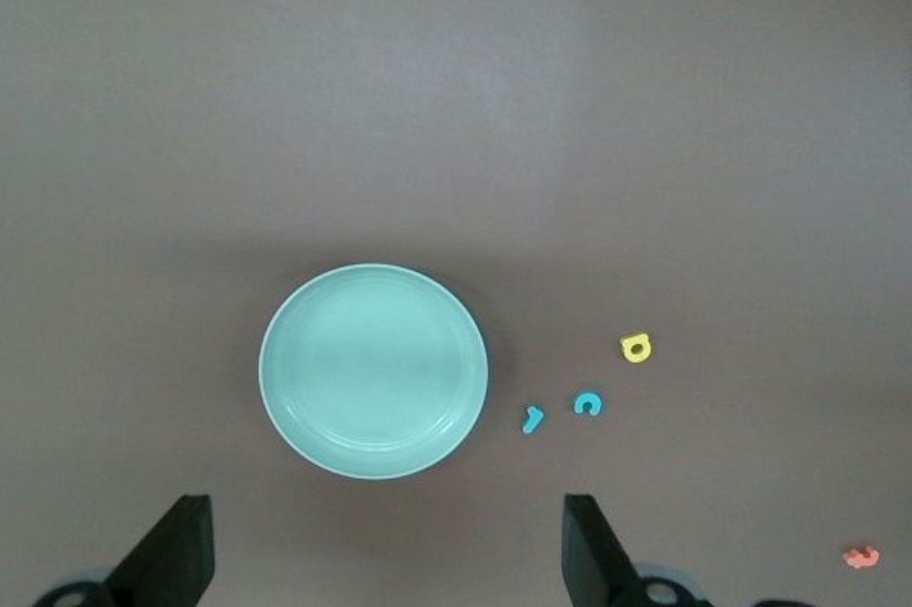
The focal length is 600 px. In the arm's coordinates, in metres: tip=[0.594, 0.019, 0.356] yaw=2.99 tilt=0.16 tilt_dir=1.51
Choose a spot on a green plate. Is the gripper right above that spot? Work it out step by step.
Green plate: pixel (374, 370)
Going straight down, the gripper lands at: (408, 254)
Offset right in the picture ≈ -0.034 m
Offset up in the picture ≈ -0.104 m
Picture right, in the arm's axes = (cos(yaw), sin(yaw)) = (cos(2.99), sin(2.99)) = (-0.989, 0.151)
Picture up, in the arm's axes = (-sin(yaw), cos(yaw)) = (-0.151, -0.989)
Move = offset right · picture right + offset up · picture up = -0.034 · (-0.989, 0.151) + (-0.104) · (-0.151, -0.989) = (0.049, 0.098) m
Goal = tip + move = (0.594, 0.019) + (0.049, 0.098) = (0.643, 0.117) m
Length of the move = √(0.049² + 0.098²) = 0.110 m
Lined up (within 0.02 m)? 0.110 ≥ 0.02, so no
